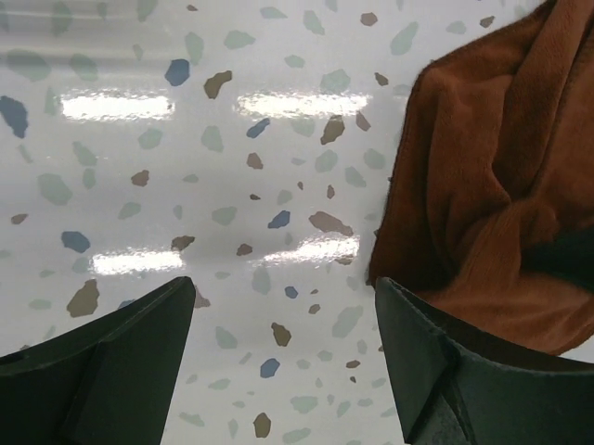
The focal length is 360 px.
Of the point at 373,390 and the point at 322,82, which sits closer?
the point at 322,82

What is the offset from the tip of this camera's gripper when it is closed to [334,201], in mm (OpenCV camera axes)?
(29, -40, 86)

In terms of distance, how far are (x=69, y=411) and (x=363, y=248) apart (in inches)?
7.75

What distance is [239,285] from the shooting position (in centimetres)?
23.3

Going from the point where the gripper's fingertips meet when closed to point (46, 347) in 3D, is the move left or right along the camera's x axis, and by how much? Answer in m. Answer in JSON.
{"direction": "left", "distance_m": 0.049}

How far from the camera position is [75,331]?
0.295 feet

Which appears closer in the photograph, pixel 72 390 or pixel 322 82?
pixel 72 390

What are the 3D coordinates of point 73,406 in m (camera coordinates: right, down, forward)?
(-0.044, 0.035, 0.069)

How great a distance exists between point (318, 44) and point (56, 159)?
16.4 centimetres

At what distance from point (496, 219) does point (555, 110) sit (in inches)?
3.53

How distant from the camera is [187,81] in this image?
8.03 inches

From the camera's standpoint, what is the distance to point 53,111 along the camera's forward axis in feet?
0.637

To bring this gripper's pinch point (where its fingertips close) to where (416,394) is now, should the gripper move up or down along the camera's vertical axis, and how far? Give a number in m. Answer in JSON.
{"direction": "down", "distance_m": 0.022}

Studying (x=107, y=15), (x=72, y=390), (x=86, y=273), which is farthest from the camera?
(x=86, y=273)

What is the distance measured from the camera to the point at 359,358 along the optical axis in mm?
260

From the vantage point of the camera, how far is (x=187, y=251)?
8.76 inches

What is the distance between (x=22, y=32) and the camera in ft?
0.606

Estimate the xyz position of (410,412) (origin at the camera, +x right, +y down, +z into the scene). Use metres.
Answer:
(0.031, 0.054, 0.103)

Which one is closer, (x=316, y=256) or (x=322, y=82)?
(x=322, y=82)

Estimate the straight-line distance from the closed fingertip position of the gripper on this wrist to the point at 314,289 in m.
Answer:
0.098

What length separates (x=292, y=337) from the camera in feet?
0.811

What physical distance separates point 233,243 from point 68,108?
0.386 feet

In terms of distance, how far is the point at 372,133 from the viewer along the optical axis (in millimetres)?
230

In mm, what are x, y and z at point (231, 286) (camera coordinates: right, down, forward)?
(-46, 39, 232)

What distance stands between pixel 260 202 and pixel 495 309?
5.98 inches

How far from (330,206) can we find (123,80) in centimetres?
14.0

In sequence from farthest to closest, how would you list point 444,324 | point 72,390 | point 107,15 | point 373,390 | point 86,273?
1. point 373,390
2. point 86,273
3. point 107,15
4. point 444,324
5. point 72,390
